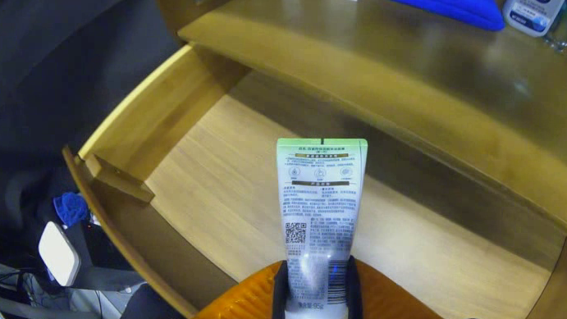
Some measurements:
- depth of the pulled-open wooden drawer at (x=203, y=180)
Options: 5.4 inches | 7.7 inches | 11.1 inches | 15.9 inches
- 11.1 inches
- Which has the larger depth value, the spot at pixel (x=299, y=250) or the folded blue cloth at (x=444, y=0)?
Options: the folded blue cloth at (x=444, y=0) | the spot at pixel (x=299, y=250)
- the folded blue cloth at (x=444, y=0)
- So how far away from us is the spot at pixel (x=401, y=49) in this picture?
Options: 7.3 inches | 4.5 inches
- 7.3 inches
- camera to the spot at pixel (x=496, y=188) distance pls
Options: 10.8 inches | 4.9 inches
- 4.9 inches
- Where along the depth axis is the spot at pixel (x=248, y=118), counting from the camera?
Options: 12.3 inches | 6.2 inches | 24.4 inches
- 12.3 inches
- Find which of the spot at pixel (x=395, y=307) and the spot at pixel (x=382, y=206) lies farther from the camera.
Options: the spot at pixel (x=382, y=206) | the spot at pixel (x=395, y=307)
- the spot at pixel (x=382, y=206)
- Tell me the distance between the camera and the spot at pixel (x=437, y=170).
Options: 9.8 inches | 20.6 inches
- 9.8 inches
